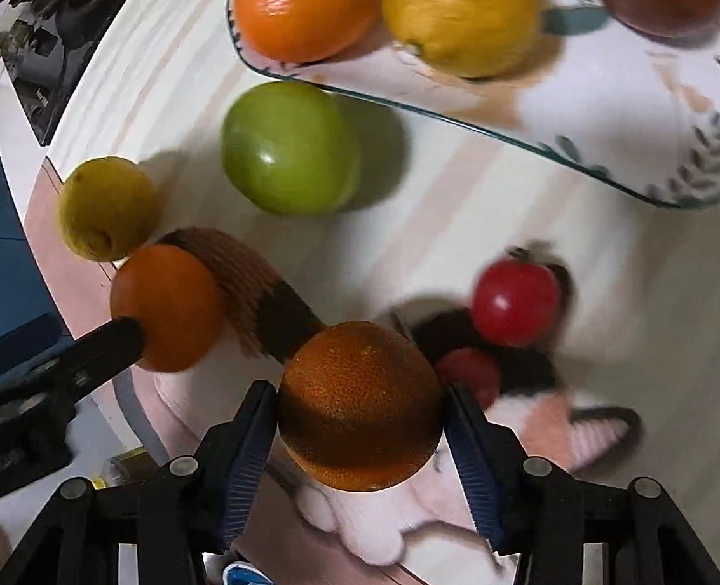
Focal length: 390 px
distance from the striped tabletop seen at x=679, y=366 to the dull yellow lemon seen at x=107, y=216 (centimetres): 26.8
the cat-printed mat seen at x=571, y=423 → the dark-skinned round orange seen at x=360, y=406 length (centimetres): 9.4
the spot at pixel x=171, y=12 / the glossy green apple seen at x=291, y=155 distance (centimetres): 23.1
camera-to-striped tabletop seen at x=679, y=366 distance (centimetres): 11.7
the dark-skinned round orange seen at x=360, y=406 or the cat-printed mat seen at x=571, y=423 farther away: cat-printed mat
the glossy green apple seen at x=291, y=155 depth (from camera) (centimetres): 12.5
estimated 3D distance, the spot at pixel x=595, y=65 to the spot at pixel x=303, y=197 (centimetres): 13.1
